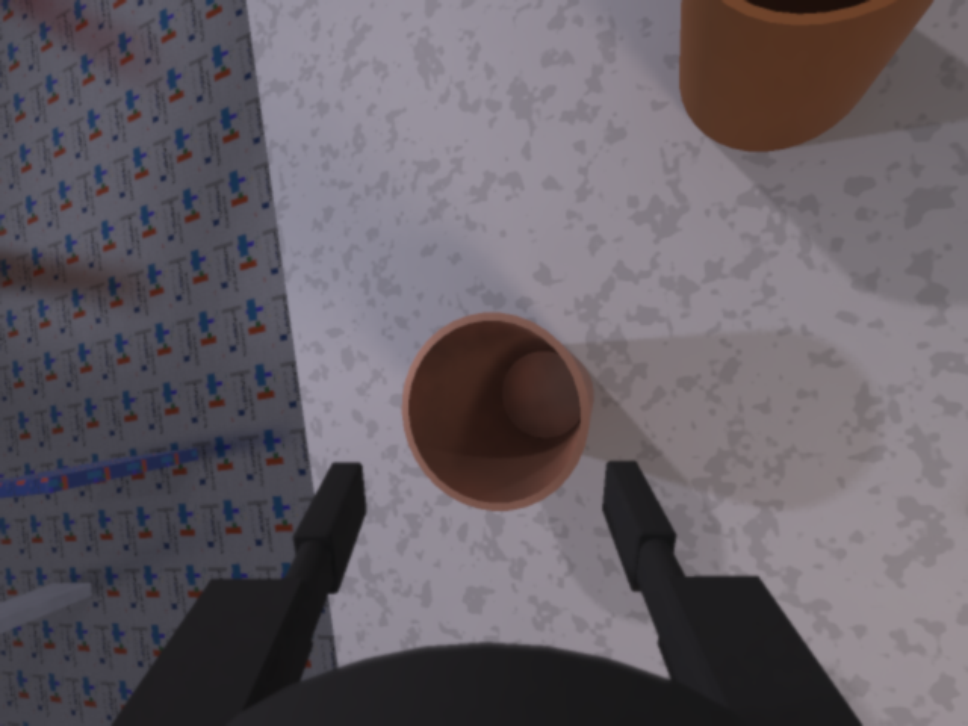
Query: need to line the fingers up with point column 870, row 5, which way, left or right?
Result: right
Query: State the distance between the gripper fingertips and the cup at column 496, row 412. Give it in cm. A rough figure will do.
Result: 13 cm
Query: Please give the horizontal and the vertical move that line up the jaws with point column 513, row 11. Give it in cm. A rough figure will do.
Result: right 2 cm and up 16 cm
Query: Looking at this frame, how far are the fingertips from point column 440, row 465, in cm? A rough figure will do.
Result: 7 cm
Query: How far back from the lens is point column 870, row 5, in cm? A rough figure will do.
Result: 14 cm
